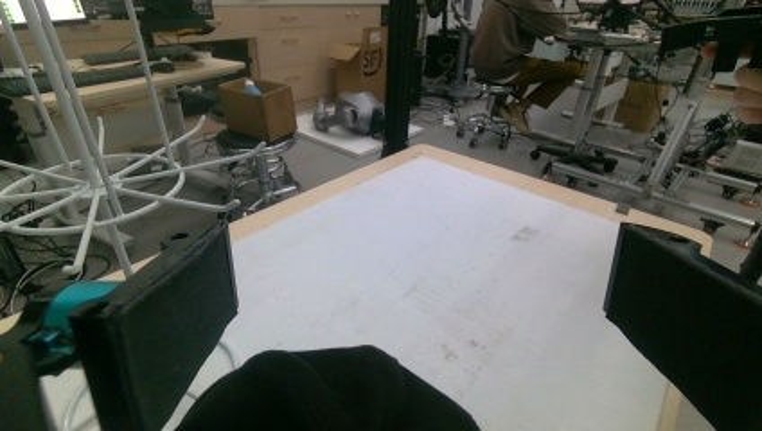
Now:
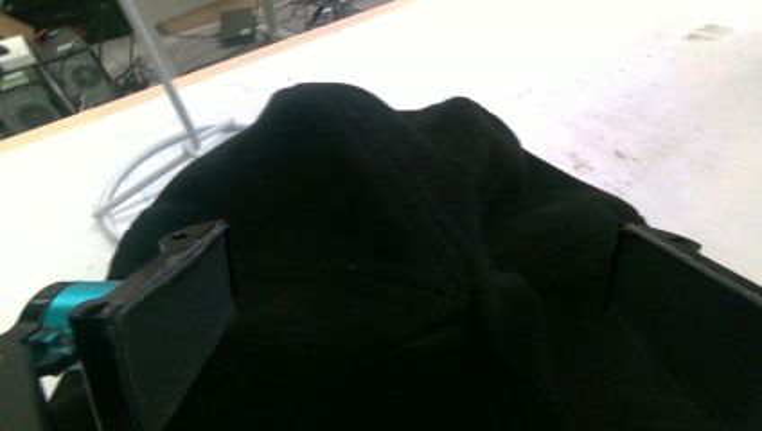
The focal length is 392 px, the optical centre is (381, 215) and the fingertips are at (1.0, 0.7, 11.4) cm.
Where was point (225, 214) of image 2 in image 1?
out of view
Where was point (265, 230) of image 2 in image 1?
out of view
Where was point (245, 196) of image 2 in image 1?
out of view
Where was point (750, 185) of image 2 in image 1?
[550, 365]
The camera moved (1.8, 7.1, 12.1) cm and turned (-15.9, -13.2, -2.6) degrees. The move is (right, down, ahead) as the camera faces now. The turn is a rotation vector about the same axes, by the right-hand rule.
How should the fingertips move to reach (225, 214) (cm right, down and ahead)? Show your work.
Same point in image 1: out of view, so can't triangulate
Depth by eye: about 15.5 cm
Right of the camera = (x - centre x) * depth / focal length = (225 - 381) * 15.5 / 392 = -6.2 cm
Down from the camera = (y - centre y) * depth / focal length = (214 - 215) * 15.5 / 392 = 0.0 cm
Offset = (right, down, depth) - fingertips = (-6.2, 0.0, 15.5) - (1.0, 0.7, 11.4) = (-7.2, -0.7, 4.1) cm
Would closing now pinch that exact spot? no
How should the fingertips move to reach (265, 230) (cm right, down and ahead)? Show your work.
Same point in image 1: out of view, so can't triangulate
Depth by eye: about 15.0 cm
Right of the camera = (x - centre x) * depth / focal length = (265 - 381) * 15.0 / 392 = -4.4 cm
Down from the camera = (y - centre y) * depth / focal length = (230 - 215) * 15.0 / 392 = 0.6 cm
Offset = (right, down, depth) - fingertips = (-4.4, 0.6, 15.0) - (1.0, 0.7, 11.4) = (-5.4, -0.1, 3.6) cm
Would closing now pinch that exact spot? no
